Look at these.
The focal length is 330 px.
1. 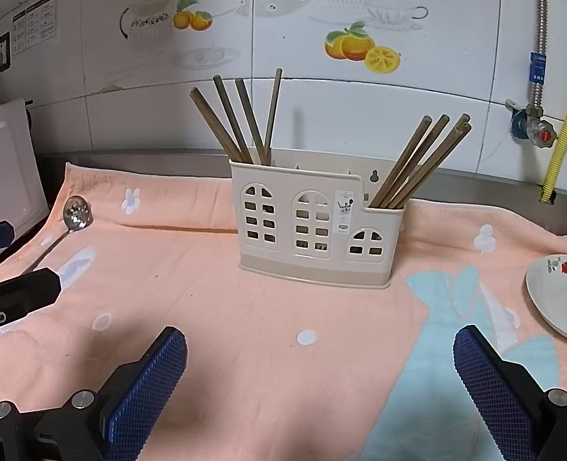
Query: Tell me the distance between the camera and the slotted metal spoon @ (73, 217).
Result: Looks like 51.8 cm.
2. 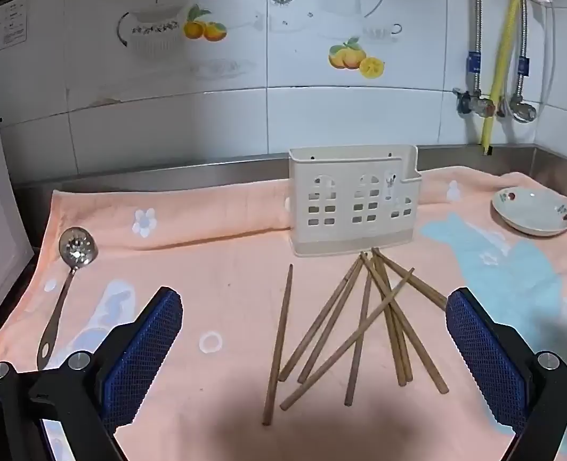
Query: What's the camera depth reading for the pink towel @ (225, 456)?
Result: It's roughly 21.4 cm from the lens.
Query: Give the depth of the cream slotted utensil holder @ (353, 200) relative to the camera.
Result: 43.2 cm.
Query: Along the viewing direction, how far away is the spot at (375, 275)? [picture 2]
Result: 41.0 cm.
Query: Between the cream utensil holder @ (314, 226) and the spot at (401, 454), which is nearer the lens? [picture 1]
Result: the spot at (401, 454)
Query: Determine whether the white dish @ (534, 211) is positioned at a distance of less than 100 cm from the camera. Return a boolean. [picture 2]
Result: true
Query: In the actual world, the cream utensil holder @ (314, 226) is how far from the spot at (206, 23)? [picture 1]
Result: 32.6 cm or so.
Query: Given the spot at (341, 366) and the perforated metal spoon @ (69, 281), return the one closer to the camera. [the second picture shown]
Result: Should be the spot at (341, 366).
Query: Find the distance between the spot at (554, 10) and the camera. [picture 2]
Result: The camera is 41.7 cm from the spot at (554, 10).
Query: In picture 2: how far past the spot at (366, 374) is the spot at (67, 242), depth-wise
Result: Just about 15.0 cm.
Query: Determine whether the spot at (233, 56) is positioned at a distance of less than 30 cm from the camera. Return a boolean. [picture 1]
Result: false
